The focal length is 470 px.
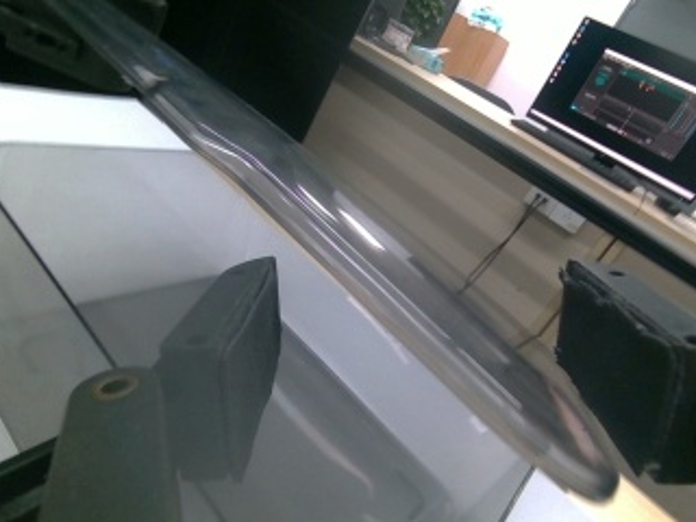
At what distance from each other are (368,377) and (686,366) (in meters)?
0.260

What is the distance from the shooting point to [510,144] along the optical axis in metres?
1.038

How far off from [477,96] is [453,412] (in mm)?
1722

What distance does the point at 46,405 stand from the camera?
174 millimetres

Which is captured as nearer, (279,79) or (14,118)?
(14,118)

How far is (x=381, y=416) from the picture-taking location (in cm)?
29.6

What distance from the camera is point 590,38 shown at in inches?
57.65

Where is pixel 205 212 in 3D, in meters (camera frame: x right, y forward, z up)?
(-0.089, 0.303, 0.031)

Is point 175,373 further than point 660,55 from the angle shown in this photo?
No

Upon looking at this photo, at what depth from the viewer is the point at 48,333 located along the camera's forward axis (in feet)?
0.528

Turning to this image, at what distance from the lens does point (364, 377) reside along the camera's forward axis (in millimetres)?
314

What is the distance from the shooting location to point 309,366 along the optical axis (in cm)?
30.9

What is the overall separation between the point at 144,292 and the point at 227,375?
26.1 cm

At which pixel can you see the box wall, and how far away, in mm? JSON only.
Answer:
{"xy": [57, 238], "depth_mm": 249}

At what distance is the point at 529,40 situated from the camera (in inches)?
141.90

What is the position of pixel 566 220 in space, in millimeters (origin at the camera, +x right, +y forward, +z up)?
(603, 1264, 111)

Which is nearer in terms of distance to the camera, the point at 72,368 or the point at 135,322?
the point at 72,368

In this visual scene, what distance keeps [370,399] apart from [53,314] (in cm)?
19.6
